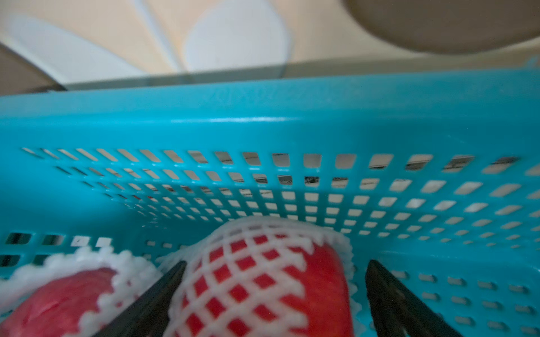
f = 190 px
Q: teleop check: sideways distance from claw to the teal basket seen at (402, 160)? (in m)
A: right: 0.040
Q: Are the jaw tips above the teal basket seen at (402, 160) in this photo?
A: no
